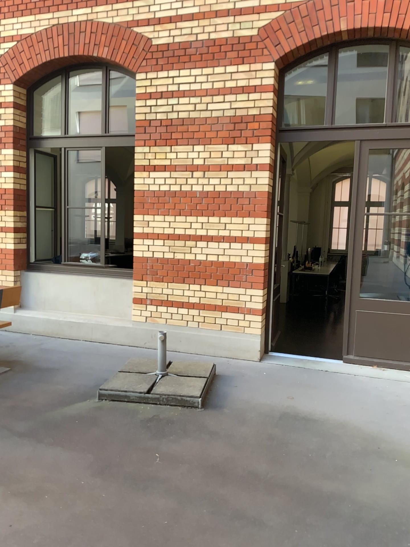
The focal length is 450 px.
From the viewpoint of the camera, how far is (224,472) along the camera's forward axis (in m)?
2.67

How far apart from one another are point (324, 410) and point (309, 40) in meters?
3.54

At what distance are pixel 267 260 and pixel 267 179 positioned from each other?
854mm

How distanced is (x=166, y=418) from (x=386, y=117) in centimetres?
358

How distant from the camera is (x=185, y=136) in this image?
16.4 ft

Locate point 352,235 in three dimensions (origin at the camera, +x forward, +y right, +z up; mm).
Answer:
(4832, 1559, 392)

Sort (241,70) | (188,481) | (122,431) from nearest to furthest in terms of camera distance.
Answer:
(188,481)
(122,431)
(241,70)

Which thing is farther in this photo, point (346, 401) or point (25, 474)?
point (346, 401)

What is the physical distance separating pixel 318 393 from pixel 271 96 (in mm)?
2960

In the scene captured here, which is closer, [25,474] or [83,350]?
[25,474]

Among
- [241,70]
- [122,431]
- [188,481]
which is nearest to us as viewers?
[188,481]

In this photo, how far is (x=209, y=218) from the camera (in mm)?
4965

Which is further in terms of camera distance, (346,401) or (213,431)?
(346,401)

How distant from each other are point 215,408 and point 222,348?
4.44ft

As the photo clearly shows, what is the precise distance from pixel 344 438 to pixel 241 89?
11.4 ft

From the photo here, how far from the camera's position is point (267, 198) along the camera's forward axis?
478cm

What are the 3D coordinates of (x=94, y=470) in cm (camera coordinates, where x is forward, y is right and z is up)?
(264, -65, -115)

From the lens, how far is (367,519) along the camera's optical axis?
229cm

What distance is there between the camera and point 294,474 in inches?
105

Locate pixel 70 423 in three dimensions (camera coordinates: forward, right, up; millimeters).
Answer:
(3242, -967, -1079)

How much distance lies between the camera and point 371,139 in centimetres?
465

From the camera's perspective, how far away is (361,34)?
4422mm

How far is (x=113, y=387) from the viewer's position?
3.82 meters
